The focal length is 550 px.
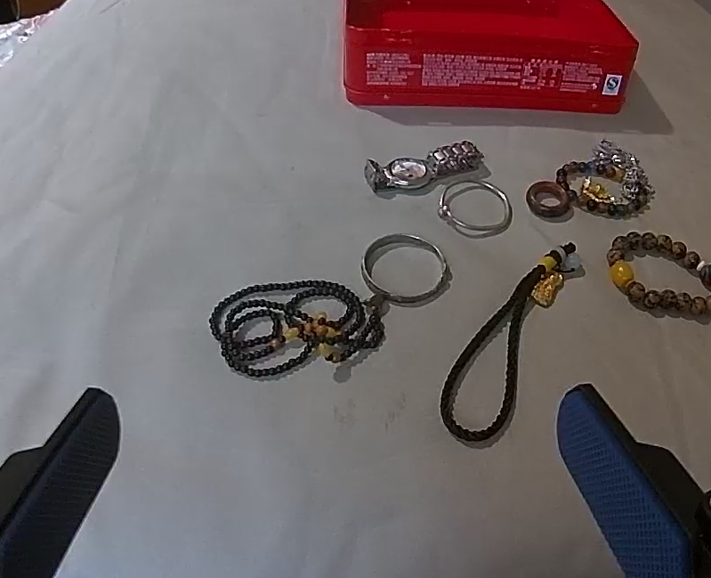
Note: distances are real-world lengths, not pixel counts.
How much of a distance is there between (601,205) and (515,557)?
23.8cm

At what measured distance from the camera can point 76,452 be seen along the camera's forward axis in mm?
90

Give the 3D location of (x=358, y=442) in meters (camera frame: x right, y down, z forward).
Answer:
(0.001, 0.072, 0.250)

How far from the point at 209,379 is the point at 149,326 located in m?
0.051

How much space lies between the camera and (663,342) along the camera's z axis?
0.920 feet

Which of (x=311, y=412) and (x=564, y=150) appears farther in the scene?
(x=564, y=150)

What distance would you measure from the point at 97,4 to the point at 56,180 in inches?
15.23

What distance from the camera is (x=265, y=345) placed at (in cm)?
28.4

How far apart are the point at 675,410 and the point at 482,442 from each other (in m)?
0.111

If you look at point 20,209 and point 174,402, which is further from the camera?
point 20,209

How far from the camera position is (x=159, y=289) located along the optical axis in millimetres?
306

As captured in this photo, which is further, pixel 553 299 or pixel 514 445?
pixel 553 299

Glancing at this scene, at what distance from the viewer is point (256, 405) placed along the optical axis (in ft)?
0.859

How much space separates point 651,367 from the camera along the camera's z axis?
0.885ft

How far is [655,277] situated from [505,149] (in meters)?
0.148

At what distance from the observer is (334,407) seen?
0.262 metres

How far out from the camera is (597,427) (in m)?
0.098

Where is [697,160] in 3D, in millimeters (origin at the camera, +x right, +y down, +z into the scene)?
(289, -100, 389)

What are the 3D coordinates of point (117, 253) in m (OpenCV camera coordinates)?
(-0.150, -0.020, 0.324)

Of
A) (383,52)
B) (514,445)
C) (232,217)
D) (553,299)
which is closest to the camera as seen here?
(514,445)

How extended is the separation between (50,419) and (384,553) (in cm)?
18.0

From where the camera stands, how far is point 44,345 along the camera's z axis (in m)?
0.280

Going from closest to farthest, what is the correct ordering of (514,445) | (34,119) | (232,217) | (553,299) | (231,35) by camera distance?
(514,445) < (553,299) < (232,217) < (34,119) < (231,35)
